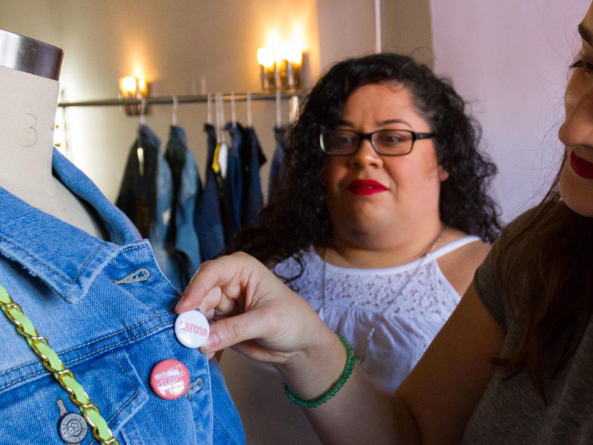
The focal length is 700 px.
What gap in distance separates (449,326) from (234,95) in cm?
207

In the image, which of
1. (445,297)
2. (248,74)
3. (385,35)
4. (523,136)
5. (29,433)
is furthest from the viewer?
(248,74)

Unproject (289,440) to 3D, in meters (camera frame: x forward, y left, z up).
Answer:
(1.54, 0.01, -0.48)

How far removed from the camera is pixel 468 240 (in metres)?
1.84

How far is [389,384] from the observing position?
5.09 ft

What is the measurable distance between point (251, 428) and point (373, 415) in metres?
0.61

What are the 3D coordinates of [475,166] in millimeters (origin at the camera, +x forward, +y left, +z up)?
(1980, -512, 159)

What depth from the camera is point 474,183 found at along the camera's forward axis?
1.96m

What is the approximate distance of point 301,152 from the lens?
1885mm

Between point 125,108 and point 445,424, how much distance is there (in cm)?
325

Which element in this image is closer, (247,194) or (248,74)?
(247,194)

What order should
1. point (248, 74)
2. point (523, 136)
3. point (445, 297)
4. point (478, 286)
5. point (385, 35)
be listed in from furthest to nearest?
point (248, 74), point (385, 35), point (523, 136), point (445, 297), point (478, 286)

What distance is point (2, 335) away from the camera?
23.1 inches

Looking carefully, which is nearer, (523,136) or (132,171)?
(523,136)

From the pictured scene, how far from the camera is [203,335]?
0.74 metres

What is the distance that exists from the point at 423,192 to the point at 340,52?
1.48 meters

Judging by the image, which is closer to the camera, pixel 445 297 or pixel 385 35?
pixel 445 297

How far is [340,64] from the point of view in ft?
6.08

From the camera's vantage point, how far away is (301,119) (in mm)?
1895

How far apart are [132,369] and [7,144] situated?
267 millimetres

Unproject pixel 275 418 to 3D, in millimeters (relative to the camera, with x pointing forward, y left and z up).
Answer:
(1568, 47, -438)

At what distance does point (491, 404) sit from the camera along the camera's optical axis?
99 centimetres

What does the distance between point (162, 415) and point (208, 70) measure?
11.5 feet
